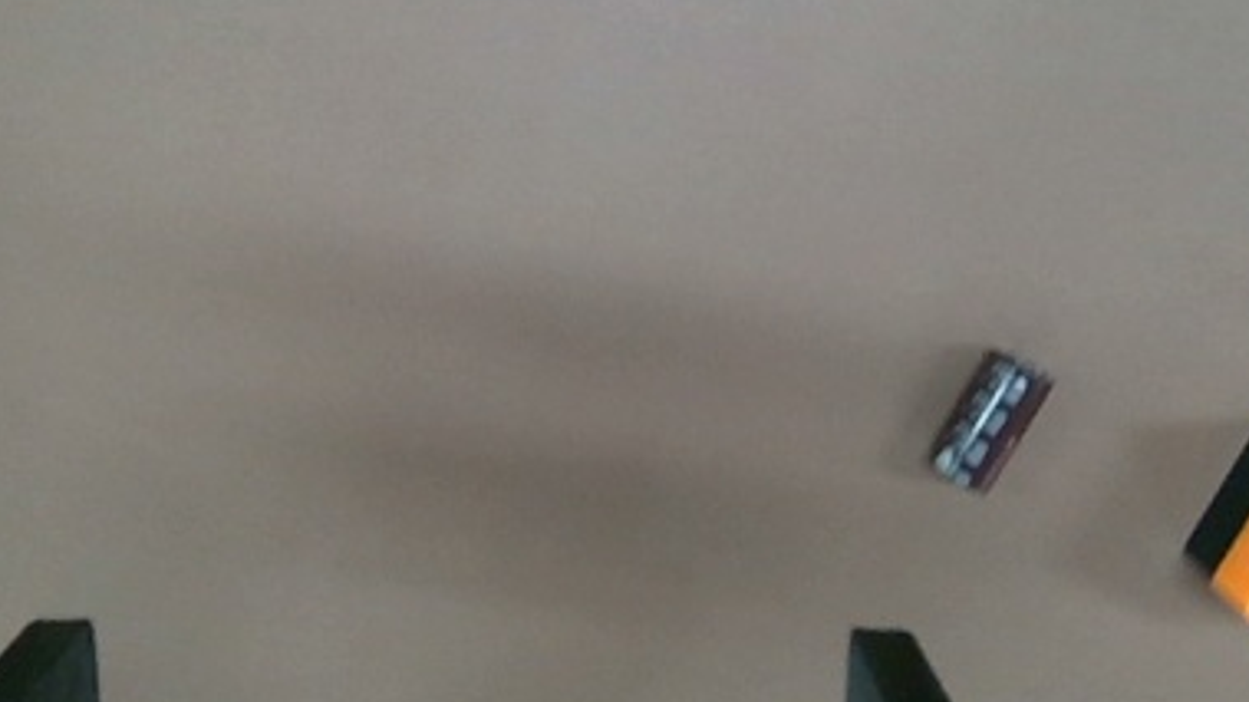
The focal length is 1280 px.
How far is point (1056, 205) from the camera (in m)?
0.580
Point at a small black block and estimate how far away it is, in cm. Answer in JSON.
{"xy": [990, 420], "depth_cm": 56.9}
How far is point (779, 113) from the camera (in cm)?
57.9
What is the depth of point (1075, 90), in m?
0.572
